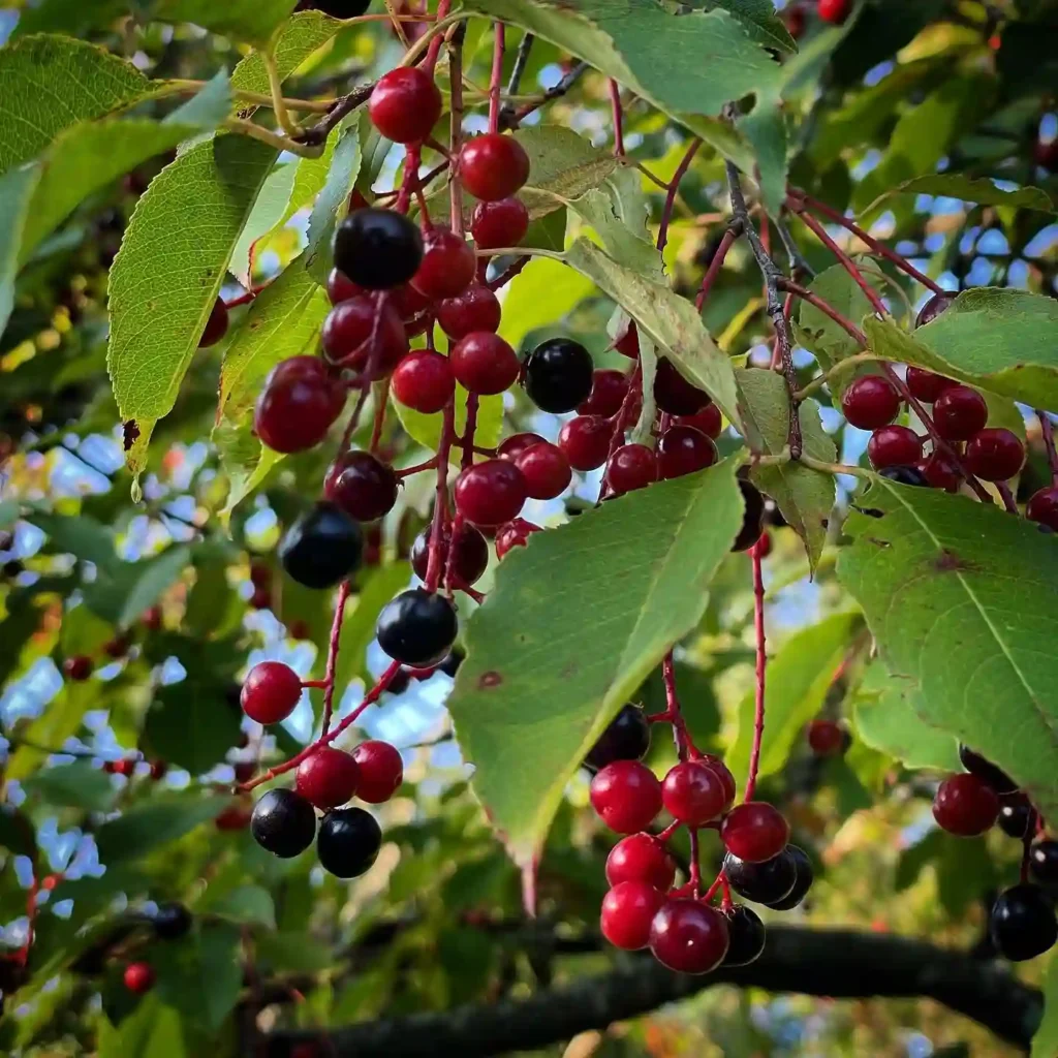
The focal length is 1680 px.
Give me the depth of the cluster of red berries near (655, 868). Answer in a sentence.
The camera is 20.1 centimetres from the cluster of red berries near (655, 868).
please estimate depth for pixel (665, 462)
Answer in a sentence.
Pixel (665, 462) sits about 20.2 centimetres away.
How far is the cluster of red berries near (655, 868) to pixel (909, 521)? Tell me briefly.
Roughly 5.2 centimetres in a straight line.
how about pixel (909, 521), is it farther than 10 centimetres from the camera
Yes
